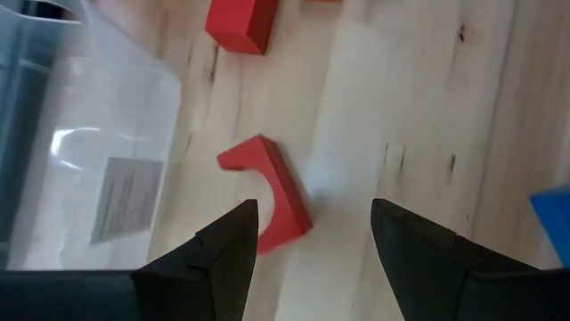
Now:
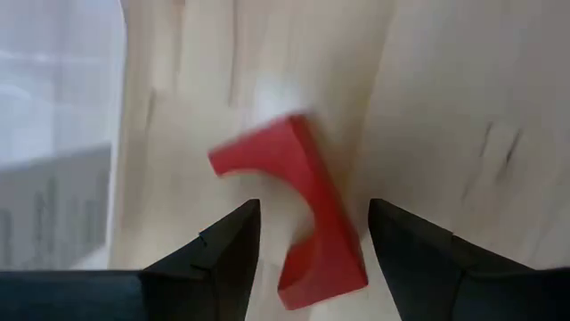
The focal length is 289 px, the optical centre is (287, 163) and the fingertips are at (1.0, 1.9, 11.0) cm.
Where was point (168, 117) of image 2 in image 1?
[199, 144]
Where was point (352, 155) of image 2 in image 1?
[306, 162]
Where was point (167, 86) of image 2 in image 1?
[200, 127]
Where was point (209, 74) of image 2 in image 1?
[224, 120]
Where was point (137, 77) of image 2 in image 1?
[184, 123]
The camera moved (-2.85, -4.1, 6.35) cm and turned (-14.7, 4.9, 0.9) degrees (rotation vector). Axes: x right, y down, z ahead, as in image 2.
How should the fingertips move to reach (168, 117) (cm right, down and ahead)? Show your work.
Match in image 1: (199, 144)
Lens distortion: small
Corrected for the turn = (199, 144) rotated by (14.7, -4.9, -0.9) degrees = (165, 66)
Shift in y = 66 − 117 = -51 px
Pixels from centre = 66 − 163 = -97 px
Depth = (focal length × move down − pixels from centre × move ahead) / shift = (289 × (-4.1) − (-97) × 6.35) / (-51) = (-1184.9 − (-615.95)) / (-51) = -568.95 / (-51) = 11.2 cm
Right of the camera = (x − centre x) × depth / focal length = (168 − 287) × 11.2 / 289 = -4.6 cm
Down from the camera = (y − centre y) × depth / focal length = (117 − 163) × 11.2 / 289 = -1.8 cm
Offset = (right, down, depth) − fingertips = (-4.6, -1.8, 11.2) − (1.0, 1.9, 11.0) = (-5.6, -3.7, 0.2) cm
Would closing now pinch that exact spot? no
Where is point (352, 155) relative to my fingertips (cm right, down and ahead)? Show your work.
Match in image 1: (306, 162)
Lens distortion: small
Corrected for the turn = (306, 162) rotated by (14.7, -4.9, -0.9) degrees = (281, 86)
Shift in x = 281 − 352 = -71 px
Pixels from centre = 281 − 287 = -6 px
Depth = (focal length × move right − pixels from centre × move ahead) / shift = (289 × (-2.85) − (-6) × 6.35) / (-71) = (-823.65 − (-38.1)) / (-71) = -785.55 / (-71) = 11.1 cm
Right of the camera = (x − centre x) × depth / focal length = (352 − 287) × 11.1 / 289 = 2.5 cm
Down from the camera = (y − centre y) × depth / focal length = (155 − 163) × 11.1 / 289 = -0.3 cm
Offset = (right, down, depth) − fingertips = (2.5, -0.3, 11.1) − (1.0, 1.9, 11.0) = (1.5, -2.2, 0.1) cm
Would closing now pinch that exact spot? no
